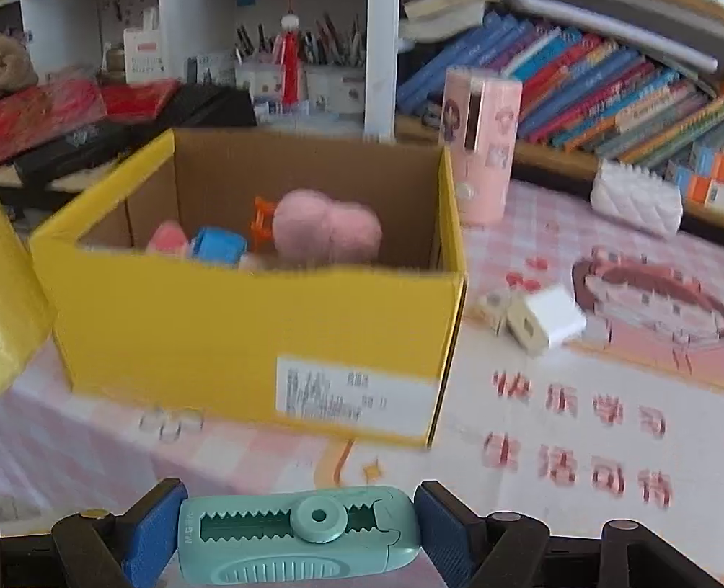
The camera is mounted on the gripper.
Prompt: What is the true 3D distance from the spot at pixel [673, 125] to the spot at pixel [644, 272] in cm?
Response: 29.9 centimeters

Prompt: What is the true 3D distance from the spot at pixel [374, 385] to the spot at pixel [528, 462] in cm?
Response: 10.9 centimeters

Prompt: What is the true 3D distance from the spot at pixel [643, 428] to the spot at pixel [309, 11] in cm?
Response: 93.5 centimeters

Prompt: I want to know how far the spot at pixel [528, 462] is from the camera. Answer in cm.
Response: 30.0 centimeters

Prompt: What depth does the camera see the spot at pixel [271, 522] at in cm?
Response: 11.5 centimeters

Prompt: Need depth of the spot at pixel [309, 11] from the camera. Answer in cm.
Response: 94.7 centimeters

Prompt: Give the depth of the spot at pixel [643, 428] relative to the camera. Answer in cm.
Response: 33.0 centimeters

